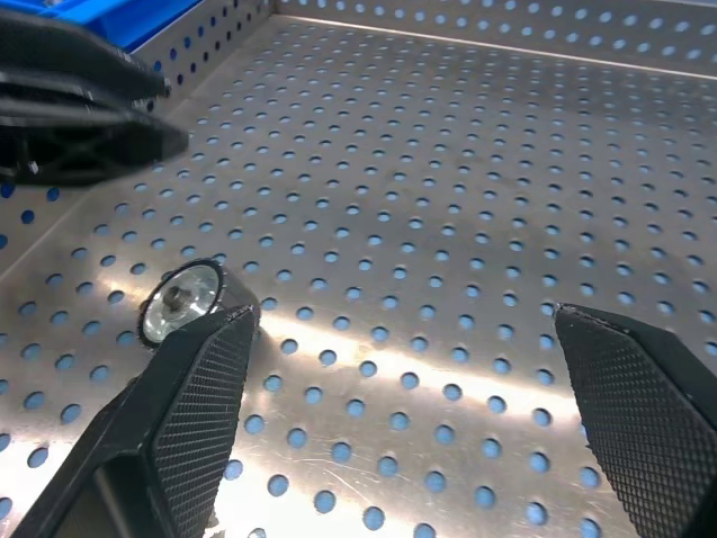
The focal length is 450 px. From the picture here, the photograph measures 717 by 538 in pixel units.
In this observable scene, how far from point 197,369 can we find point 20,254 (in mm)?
184

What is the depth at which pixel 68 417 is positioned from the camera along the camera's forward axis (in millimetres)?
156

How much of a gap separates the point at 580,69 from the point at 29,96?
0.340 meters

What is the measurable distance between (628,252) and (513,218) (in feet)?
0.180

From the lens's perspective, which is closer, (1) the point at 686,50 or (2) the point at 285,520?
(2) the point at 285,520

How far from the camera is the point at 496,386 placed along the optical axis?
0.168 m

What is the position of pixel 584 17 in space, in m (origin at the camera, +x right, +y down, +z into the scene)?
(0.159, -0.177, 0.312)

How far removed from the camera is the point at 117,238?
8.26 inches

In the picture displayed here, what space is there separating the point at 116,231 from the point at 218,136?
0.085m

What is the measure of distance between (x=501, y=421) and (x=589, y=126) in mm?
207

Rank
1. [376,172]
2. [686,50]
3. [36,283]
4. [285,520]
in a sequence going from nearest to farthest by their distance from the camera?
[285,520], [36,283], [376,172], [686,50]

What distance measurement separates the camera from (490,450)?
0.154 m

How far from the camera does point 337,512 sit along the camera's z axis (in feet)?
0.461

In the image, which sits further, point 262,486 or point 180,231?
point 180,231

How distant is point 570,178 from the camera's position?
244mm

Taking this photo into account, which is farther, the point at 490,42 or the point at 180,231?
the point at 490,42

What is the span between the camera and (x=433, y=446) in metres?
0.154

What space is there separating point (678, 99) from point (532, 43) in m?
0.106

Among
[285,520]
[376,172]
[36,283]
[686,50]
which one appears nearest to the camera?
[285,520]

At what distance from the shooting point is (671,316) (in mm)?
191

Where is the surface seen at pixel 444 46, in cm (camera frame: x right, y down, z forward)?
(6.5, -16.9, 33.7)

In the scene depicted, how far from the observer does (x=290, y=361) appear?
17.2 centimetres

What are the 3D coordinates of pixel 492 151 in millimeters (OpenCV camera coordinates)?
(78, -68, 258)
